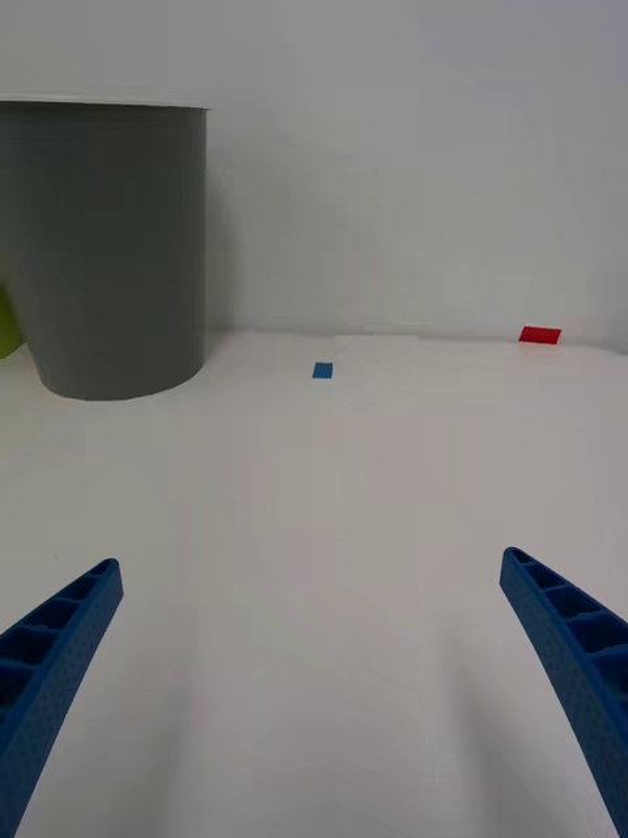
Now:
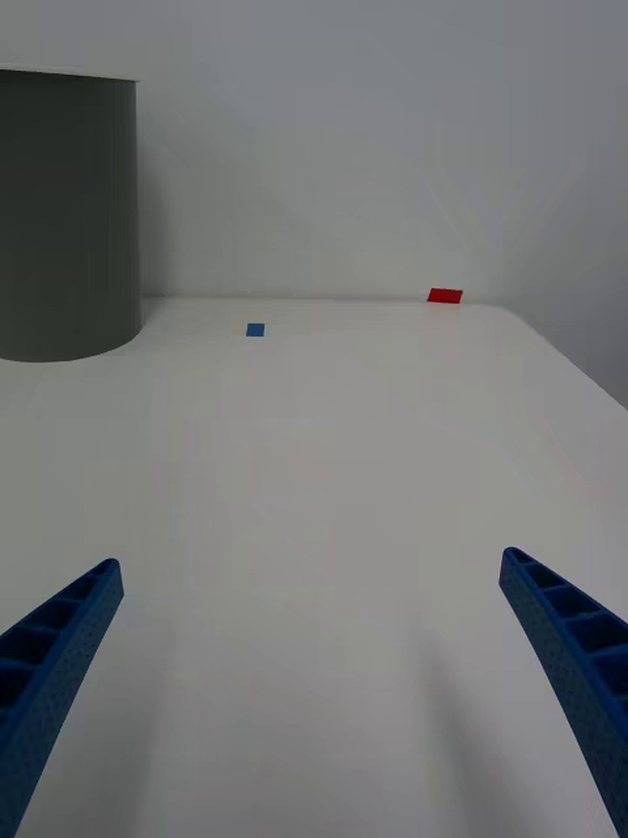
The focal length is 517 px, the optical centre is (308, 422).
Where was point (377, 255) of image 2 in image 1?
[462, 290]
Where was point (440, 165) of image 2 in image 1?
[539, 190]
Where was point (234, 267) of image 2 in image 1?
[306, 301]
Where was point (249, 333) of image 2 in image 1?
[316, 372]
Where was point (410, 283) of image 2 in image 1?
[499, 320]
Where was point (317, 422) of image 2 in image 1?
[383, 485]
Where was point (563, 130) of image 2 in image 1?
out of view
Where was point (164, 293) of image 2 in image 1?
[233, 327]
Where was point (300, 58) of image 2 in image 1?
[384, 79]
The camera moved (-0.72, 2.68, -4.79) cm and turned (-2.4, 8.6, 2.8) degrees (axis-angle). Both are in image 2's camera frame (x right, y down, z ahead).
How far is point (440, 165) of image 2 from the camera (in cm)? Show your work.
Match in image 1: (539, 190)
Lens distortion: small
With the camera's turn undone = (539, 190) rotated by (2.4, -8.6, -2.8) degrees = (443, 167)
Disparity in x = 443 - 440 = 3 px, too small to triangulate
Depth ~ 57.5 cm
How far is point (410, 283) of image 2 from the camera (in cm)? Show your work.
Match in image 1: (499, 320)
Lens distortion: small
With the camera's turn undone = (499, 320) rotated by (2.4, -8.6, -2.8) degrees = (411, 295)
Disparity in y = 295 - 283 = 12 px
Pixels from centre = 295 - 422 = -127 px
Depth = (focal length * move down - pixels from centre * move ahead) / disparity = (517 * 2.68 - (-127) * (-4.79)) / 12 = (1385.56 - 608.33) / 12 = 777.23 / 12 = 64.8 cm
